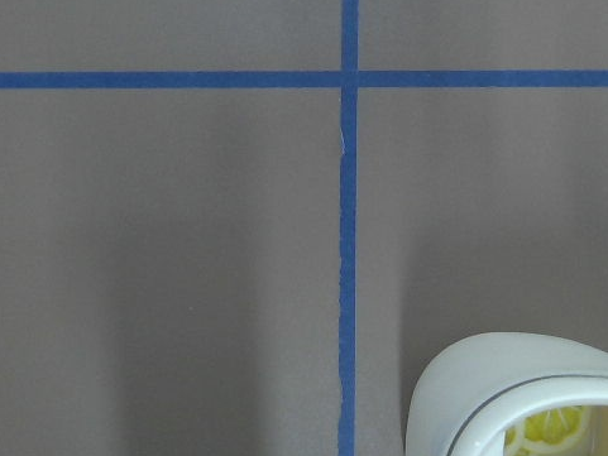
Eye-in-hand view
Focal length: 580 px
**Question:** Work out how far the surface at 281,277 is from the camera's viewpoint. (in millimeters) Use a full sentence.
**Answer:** The camera is separated from the surface at 281,277 by 358 mm.

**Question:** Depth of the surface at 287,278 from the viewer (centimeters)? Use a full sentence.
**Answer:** The depth of the surface at 287,278 is 35.8 cm.

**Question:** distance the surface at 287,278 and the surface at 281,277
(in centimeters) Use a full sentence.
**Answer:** Between the surface at 287,278 and the surface at 281,277, the distance is 0.4 cm.

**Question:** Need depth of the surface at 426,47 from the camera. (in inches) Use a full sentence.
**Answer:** Along the camera's viewing axis, the surface at 426,47 is 13.9 in out.

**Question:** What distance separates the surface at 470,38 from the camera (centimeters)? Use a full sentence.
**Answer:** The estimated depth of the surface at 470,38 from the camera is 35.1 cm.

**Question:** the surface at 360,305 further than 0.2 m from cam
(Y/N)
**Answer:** Y

